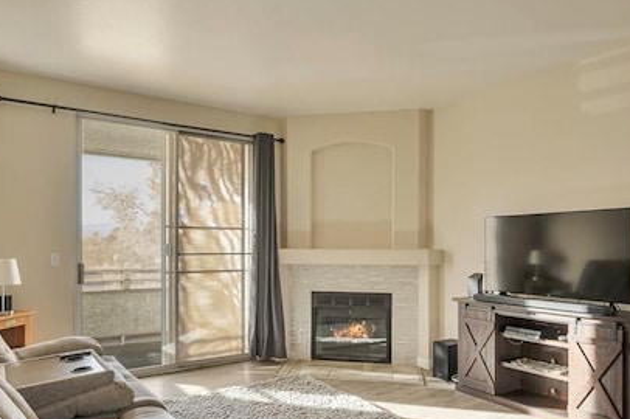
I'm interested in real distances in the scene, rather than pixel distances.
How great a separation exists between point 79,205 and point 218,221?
4.51ft

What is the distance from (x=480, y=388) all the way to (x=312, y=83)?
3.04m

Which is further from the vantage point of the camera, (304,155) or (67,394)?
(304,155)

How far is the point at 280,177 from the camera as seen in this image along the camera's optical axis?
5.35 meters

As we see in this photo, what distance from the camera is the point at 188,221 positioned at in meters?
4.76

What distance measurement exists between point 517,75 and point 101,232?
4.02 m

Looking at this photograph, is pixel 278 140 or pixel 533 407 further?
pixel 278 140

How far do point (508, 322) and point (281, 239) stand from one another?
8.33ft

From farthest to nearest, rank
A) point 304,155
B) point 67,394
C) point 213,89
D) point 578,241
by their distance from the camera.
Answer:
point 304,155
point 213,89
point 578,241
point 67,394

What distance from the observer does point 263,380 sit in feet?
13.7

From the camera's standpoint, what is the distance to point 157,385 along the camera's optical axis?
13.3 feet

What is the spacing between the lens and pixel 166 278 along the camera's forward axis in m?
4.58

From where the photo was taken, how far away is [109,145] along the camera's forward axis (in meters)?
4.46

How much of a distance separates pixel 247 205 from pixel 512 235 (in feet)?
9.02

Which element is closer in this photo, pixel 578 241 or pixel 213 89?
pixel 578 241

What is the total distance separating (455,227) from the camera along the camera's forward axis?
4.75m

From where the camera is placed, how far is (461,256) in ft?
15.2

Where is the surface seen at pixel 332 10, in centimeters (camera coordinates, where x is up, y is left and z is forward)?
(121, -10, 296)

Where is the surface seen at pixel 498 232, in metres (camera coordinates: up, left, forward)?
(-0.21, -1.56, 3.98)

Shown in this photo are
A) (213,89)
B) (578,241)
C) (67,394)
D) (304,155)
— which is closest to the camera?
(67,394)

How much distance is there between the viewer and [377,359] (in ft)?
16.3

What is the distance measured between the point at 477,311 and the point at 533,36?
214 centimetres

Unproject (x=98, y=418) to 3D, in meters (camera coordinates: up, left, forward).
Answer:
(-0.99, 1.03, 2.07)
